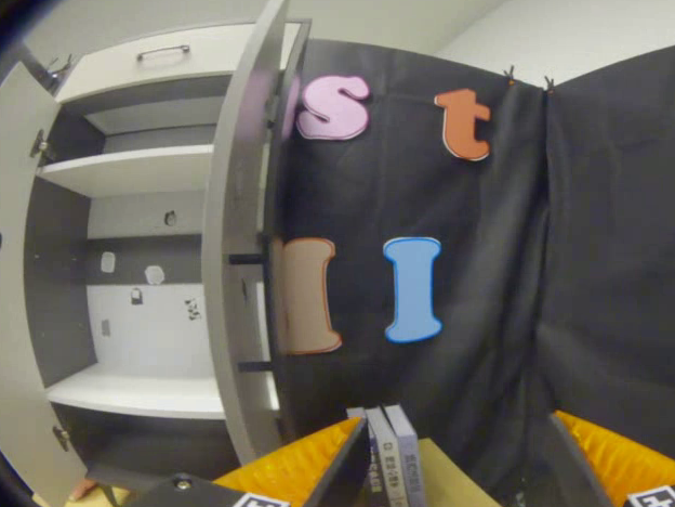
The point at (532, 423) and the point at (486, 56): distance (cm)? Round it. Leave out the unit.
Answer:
225
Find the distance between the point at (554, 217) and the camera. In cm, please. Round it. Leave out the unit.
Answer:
93
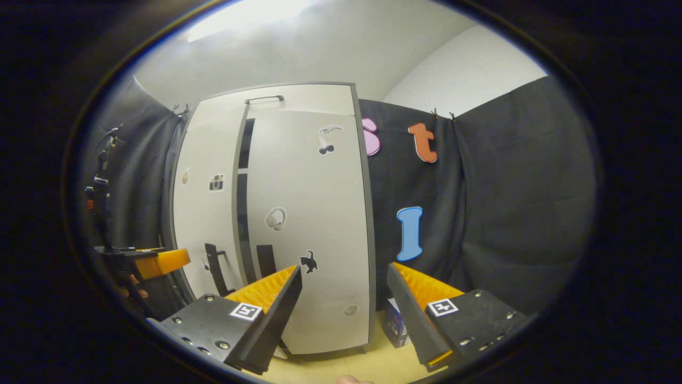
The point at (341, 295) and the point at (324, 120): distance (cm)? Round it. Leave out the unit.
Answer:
50
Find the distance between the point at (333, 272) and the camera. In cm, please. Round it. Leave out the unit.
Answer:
35
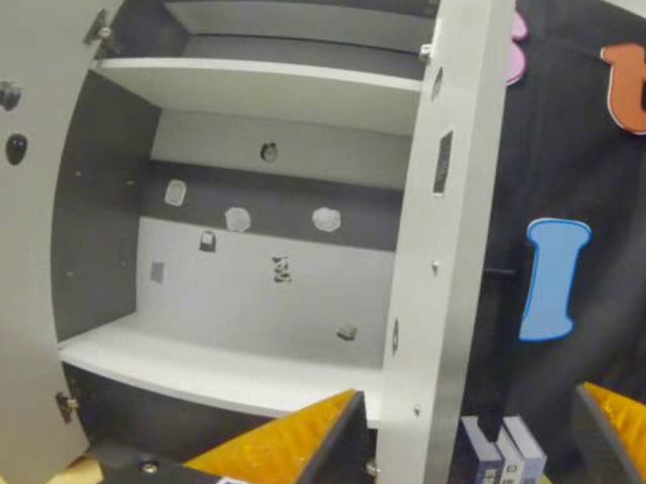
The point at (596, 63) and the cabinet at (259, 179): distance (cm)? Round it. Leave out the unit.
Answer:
82
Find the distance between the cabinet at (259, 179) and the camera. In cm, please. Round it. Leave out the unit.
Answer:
69
